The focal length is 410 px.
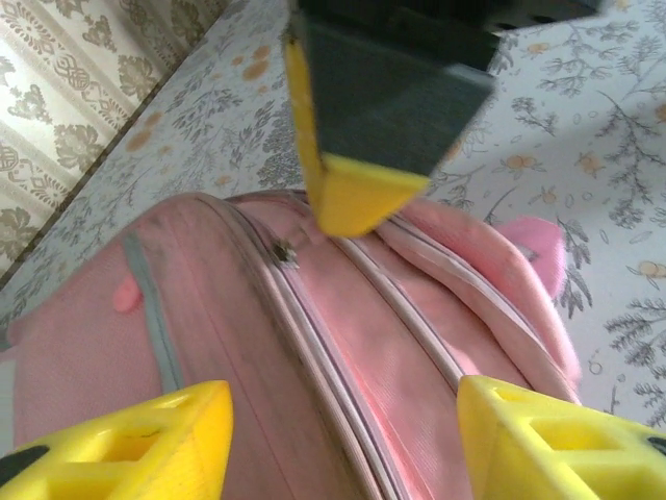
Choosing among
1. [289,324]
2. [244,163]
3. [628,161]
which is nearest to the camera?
[289,324]

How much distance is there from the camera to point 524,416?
71mm

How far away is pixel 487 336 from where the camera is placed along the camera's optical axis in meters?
0.16

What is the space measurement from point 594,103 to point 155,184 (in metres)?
0.44

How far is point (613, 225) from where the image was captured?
252 millimetres

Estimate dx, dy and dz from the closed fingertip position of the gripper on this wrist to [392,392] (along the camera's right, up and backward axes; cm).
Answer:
(1.8, -1.6, -5.1)

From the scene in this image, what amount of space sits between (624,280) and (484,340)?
12.9 cm

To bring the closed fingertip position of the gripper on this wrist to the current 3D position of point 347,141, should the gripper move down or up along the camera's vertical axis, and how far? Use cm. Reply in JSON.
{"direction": "up", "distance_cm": 6.5}

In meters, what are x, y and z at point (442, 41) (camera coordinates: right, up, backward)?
(0.030, 0.058, -0.112)

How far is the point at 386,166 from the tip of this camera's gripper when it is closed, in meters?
0.07

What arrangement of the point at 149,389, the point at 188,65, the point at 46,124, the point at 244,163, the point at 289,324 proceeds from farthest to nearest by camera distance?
the point at 188,65
the point at 46,124
the point at 244,163
the point at 149,389
the point at 289,324

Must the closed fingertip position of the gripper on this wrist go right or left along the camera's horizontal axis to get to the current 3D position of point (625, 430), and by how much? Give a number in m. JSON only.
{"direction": "right", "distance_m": 0.046}

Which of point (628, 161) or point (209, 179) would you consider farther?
point (209, 179)

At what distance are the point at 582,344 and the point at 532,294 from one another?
0.286 ft

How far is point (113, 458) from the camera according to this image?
73 millimetres

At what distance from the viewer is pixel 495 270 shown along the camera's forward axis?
0.17m

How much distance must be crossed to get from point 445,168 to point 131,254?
9.38 inches

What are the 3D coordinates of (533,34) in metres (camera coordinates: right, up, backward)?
(0.185, 0.202, -0.376)

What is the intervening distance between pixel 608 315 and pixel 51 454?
0.26 m

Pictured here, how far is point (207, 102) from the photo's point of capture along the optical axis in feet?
1.73

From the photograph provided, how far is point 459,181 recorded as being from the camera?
12.34 inches

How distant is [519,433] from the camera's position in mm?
66

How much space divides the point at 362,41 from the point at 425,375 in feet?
0.37

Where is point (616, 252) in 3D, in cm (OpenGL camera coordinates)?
(16.9, -0.1, -24.3)

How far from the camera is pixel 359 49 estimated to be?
0.338ft

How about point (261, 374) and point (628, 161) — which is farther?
point (628, 161)

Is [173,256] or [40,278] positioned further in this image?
[40,278]
